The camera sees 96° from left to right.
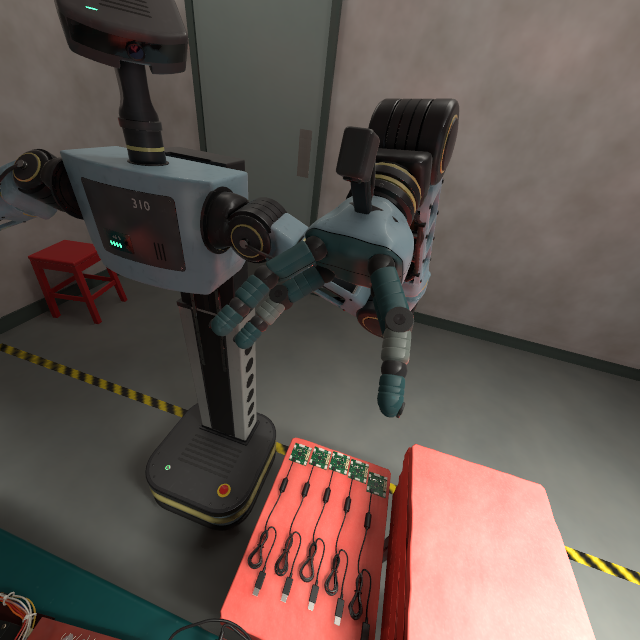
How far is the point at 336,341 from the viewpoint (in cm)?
223.9

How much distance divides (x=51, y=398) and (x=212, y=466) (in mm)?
1120

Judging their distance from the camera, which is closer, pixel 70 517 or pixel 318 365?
pixel 70 517

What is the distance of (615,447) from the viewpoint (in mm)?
1756

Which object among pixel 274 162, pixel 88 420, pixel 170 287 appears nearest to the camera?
pixel 170 287

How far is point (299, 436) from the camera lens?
1.561 metres

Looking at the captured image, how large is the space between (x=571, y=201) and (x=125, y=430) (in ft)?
9.541

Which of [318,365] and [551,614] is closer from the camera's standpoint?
[551,614]

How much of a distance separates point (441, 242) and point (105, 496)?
2.450 metres

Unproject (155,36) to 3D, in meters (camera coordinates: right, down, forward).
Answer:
(-0.226, -0.389, 0.396)

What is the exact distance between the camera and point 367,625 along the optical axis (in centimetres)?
61.8

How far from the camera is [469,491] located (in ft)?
2.252

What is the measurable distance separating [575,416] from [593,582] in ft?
3.344

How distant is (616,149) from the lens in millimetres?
1637

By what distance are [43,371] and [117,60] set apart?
1973 millimetres

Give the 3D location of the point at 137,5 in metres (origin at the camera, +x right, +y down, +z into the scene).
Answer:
(-0.249, -0.428, 0.394)

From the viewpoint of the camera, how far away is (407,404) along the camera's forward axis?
182.7 cm

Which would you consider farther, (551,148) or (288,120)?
(288,120)

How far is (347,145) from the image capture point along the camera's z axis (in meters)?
0.163

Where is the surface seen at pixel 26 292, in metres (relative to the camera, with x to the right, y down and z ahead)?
(-1.999, -0.187, 1.968)

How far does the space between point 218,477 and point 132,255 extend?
91.2 cm

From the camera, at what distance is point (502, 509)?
66.3 centimetres

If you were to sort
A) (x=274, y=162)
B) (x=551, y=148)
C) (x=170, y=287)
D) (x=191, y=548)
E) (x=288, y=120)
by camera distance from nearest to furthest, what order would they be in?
1. (x=170, y=287)
2. (x=191, y=548)
3. (x=551, y=148)
4. (x=288, y=120)
5. (x=274, y=162)
